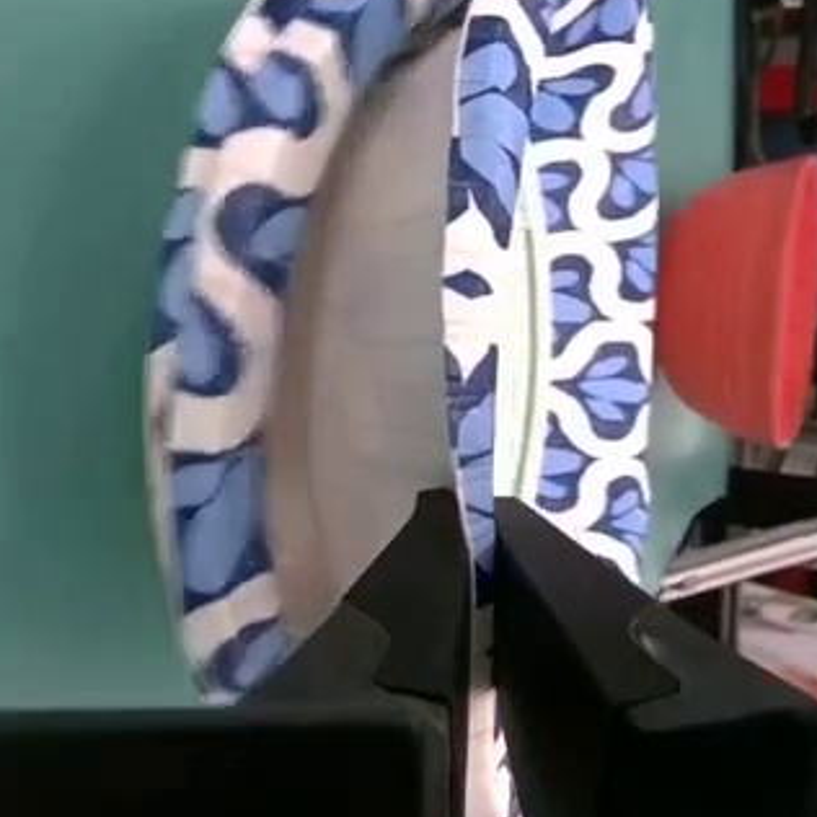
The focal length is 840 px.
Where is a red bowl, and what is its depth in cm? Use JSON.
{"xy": [743, 246], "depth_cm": 39.0}
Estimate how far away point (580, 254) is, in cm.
19.4
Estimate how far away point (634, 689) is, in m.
0.06
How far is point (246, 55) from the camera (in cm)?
11.1
